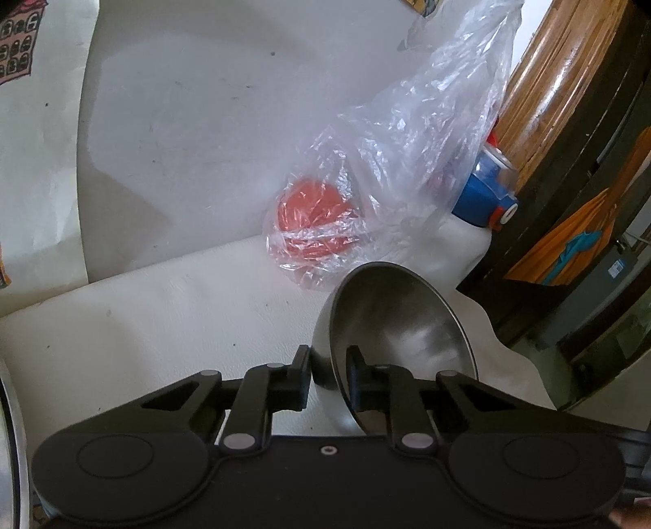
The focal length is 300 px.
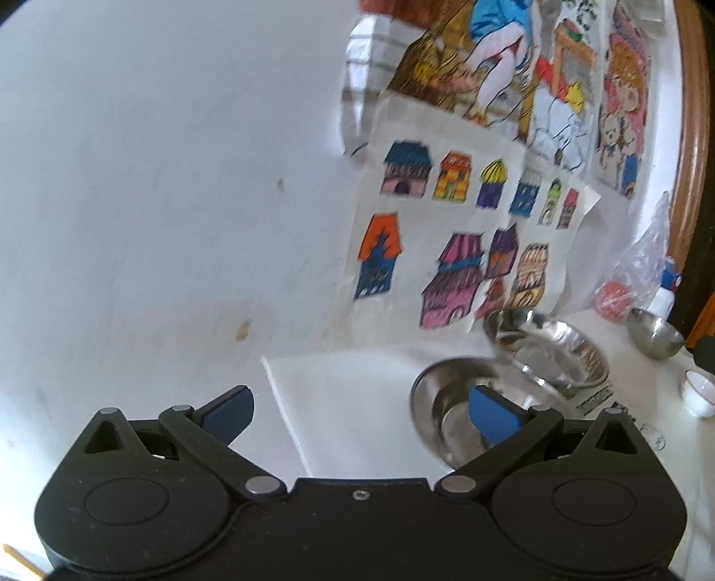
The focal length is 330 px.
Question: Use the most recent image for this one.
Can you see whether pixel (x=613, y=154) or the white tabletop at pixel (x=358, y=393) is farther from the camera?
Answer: Pixel (x=613, y=154).

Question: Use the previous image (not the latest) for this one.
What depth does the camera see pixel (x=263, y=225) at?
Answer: 9.4 inches.

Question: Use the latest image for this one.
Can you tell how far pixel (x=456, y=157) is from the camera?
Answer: 10.9 inches.

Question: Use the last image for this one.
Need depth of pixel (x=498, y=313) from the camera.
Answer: 14.8 inches.

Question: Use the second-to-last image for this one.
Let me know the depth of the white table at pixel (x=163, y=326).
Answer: 6.8 inches.

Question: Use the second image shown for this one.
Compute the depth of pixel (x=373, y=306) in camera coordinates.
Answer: 12.5 inches.

